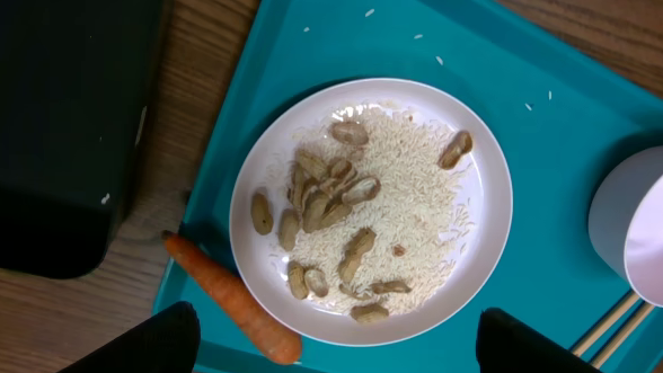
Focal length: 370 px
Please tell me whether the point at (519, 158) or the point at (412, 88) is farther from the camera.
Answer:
The point at (519, 158).
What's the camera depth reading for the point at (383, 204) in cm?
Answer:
23.9 cm.
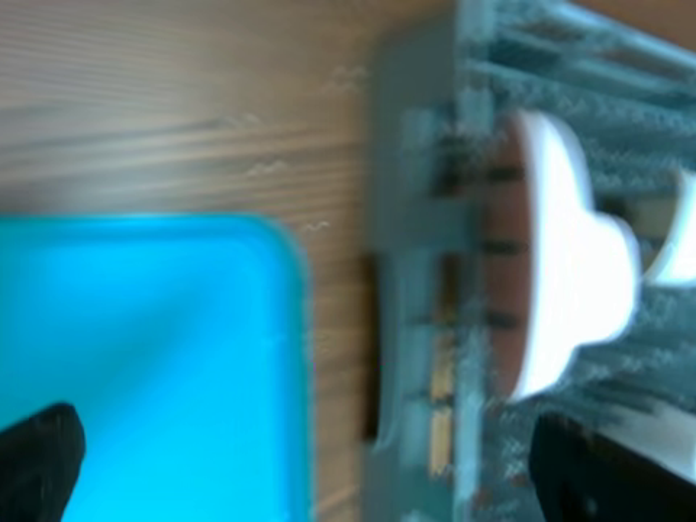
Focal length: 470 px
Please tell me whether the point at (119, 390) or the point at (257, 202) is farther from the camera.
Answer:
The point at (257, 202).
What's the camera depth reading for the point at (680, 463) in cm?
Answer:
46.6 cm.
